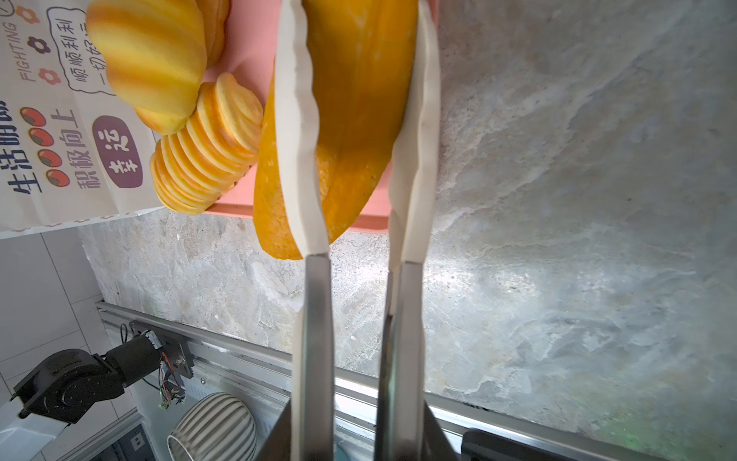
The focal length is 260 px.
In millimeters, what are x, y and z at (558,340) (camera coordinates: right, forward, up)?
(119, 150, -49)

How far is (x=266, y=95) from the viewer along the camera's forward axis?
20.3cm

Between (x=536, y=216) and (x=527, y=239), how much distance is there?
13mm

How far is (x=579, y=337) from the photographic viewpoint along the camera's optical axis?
0.144 m

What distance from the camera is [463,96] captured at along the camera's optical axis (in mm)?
141

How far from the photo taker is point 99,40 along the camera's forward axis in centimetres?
15.0

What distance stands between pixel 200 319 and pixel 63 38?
12.39 inches

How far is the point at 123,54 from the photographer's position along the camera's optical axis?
0.501ft

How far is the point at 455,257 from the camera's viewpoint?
16.7cm

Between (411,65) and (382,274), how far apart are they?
0.445ft

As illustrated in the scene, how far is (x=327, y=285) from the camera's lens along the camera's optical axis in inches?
2.78

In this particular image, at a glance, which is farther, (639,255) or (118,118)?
(118,118)

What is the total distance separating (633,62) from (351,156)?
0.125m

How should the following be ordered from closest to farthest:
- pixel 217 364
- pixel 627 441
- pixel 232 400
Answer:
pixel 627 441, pixel 232 400, pixel 217 364

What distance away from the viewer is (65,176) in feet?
0.788

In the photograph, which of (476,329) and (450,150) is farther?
(476,329)

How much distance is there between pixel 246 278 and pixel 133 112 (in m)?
0.212

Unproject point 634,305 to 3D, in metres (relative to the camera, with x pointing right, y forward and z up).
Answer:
(0.140, 0.129, -0.026)

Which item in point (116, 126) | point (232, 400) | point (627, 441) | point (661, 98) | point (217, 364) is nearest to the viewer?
point (661, 98)

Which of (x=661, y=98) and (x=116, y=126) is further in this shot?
(x=116, y=126)

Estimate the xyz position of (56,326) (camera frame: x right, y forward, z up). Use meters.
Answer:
(-0.664, 0.573, -0.157)

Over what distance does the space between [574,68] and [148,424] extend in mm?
990

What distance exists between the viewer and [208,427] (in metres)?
0.308
